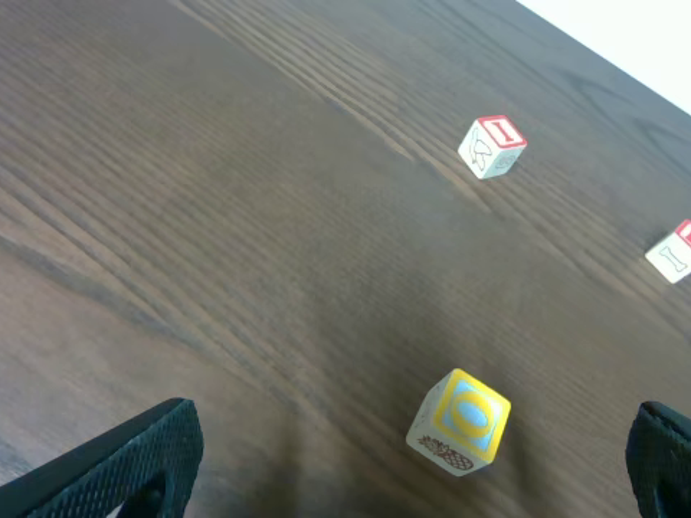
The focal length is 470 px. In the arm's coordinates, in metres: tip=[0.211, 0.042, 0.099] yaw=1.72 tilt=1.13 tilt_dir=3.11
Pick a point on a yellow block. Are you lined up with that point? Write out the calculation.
Yellow block: at (459, 419)
Where the gripper would land if lowered straight down: (302, 508)
Gap right in the picture ≈ 0.054 m
Gap up in the picture ≈ 0.032 m
Picture right, in the arm's axes = (cos(yaw), sin(yaw)) = (cos(1.72), sin(1.72)) = (-0.149, 0.989)
Picture up, in the arm's axes = (-sin(yaw), cos(yaw)) = (-0.989, -0.149)
Move = gap right × picture right + gap up × picture up = 0.054 × (-0.149, 0.989) + 0.032 × (-0.989, -0.149) = (-0.040, 0.049) m
Target = tip + move = (0.211, 0.042) + (-0.040, 0.049) = (0.171, 0.091) m
Distance to move = √((-0.040)² + 0.049²) = 0.063 m
Lined up (within 0.02 m)? 0.063 ≥ 0.02, so no
